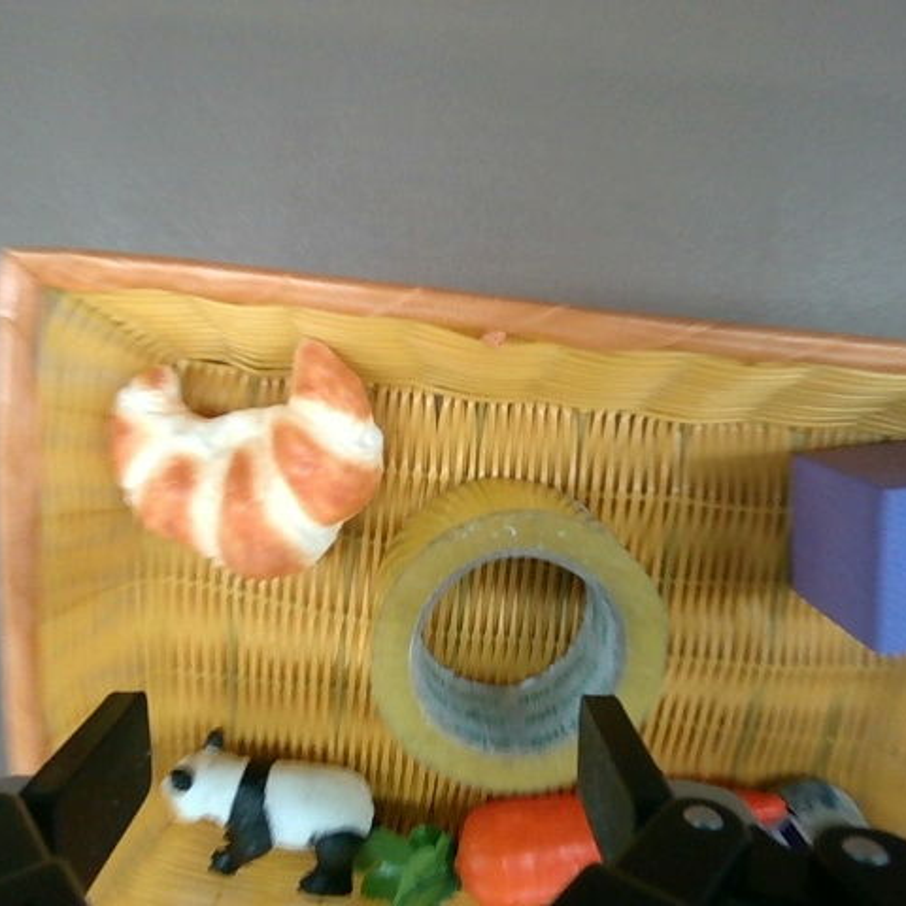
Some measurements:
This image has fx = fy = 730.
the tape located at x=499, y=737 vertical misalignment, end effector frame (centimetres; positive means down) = 5.9
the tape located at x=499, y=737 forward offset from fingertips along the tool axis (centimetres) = 12.3
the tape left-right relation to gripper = right
